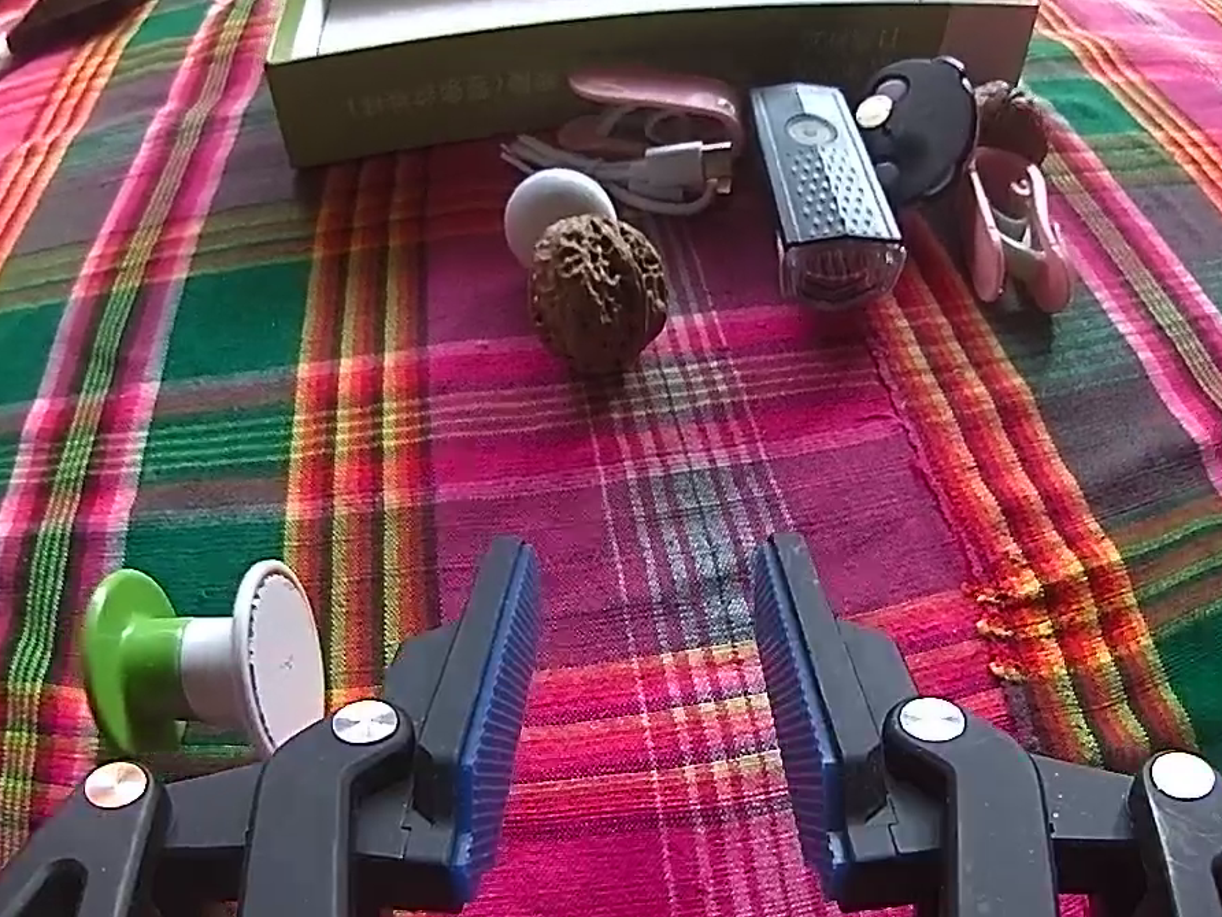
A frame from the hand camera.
what move in the camera's directions, left/right, up/down and forward/back, gets the white ball at (550, 196) to where the walnut at (595, 270) is? I need it in inches. Positive means right and up and forward. 0.5, -0.7, -0.8
Does the walnut measure more than 0.65in in width? Yes.
